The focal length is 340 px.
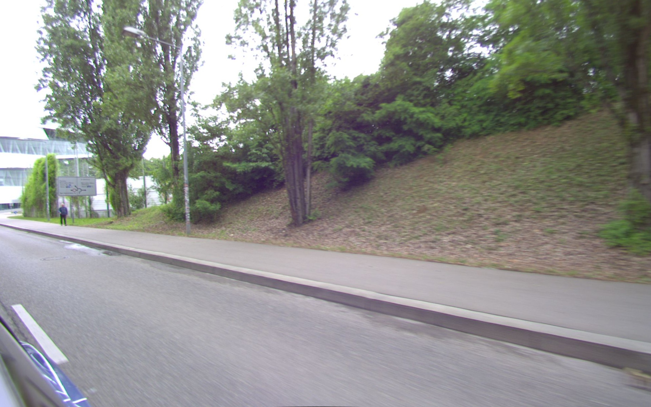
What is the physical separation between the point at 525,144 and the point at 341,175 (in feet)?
23.2

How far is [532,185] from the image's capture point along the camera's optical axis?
9.85m

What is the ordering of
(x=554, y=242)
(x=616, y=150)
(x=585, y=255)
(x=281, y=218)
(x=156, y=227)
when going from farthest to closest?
(x=156, y=227)
(x=281, y=218)
(x=616, y=150)
(x=554, y=242)
(x=585, y=255)

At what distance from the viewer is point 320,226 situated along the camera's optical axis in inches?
498

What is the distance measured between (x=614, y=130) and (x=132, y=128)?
27.6 metres

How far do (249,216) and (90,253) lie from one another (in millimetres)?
6730

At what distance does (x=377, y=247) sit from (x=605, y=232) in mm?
5087

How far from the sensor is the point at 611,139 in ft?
33.3

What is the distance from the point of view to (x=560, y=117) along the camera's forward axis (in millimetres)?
11893

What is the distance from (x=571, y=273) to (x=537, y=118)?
8.78m

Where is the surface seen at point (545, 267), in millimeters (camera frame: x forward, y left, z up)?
(6500, -4318, -1208)

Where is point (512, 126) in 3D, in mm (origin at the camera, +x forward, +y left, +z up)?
(13040, -7384, 2857)

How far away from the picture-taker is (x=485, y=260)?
7305 millimetres

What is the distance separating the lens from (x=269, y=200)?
57.7 feet

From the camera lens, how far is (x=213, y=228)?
1710cm

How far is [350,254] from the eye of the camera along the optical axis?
8.59m

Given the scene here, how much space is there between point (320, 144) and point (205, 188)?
879cm

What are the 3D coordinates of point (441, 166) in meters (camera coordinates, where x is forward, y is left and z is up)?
(12.96, -4.64, 1.36)

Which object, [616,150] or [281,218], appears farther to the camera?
[281,218]

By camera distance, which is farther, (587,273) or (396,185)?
(396,185)

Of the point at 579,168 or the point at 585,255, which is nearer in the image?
the point at 585,255

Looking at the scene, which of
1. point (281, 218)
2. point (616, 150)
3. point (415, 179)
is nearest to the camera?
point (616, 150)

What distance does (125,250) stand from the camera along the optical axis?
11.2 meters
